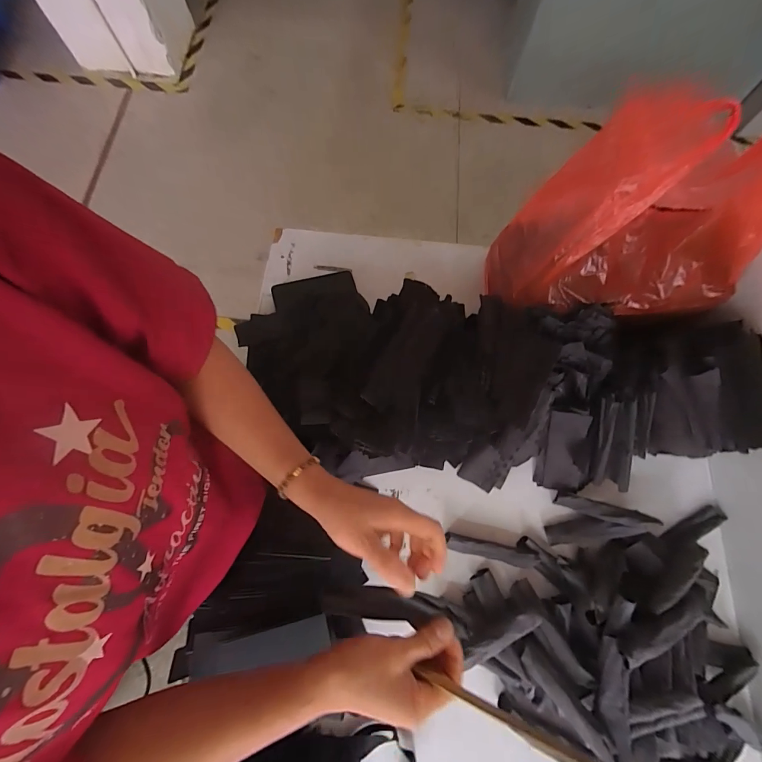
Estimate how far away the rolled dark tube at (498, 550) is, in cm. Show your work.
Edge pixels: (446, 542), (539, 561)
Actual size ≈ 15.5 cm
Size in the image = √((539 - 446)² + (561 - 542)²) = 95 px
Focal length ≈ 360 px
Distance = focal length · actual size / size in the image = 360 · 15.5 / 95 = 58.7 cm
